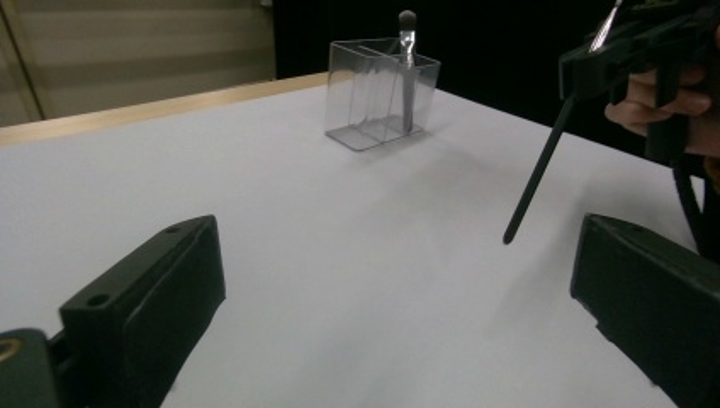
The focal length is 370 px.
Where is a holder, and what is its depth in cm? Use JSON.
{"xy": [382, 94], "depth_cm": 37.8}
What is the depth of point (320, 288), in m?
0.235
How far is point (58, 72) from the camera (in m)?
1.180
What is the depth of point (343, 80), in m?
0.374
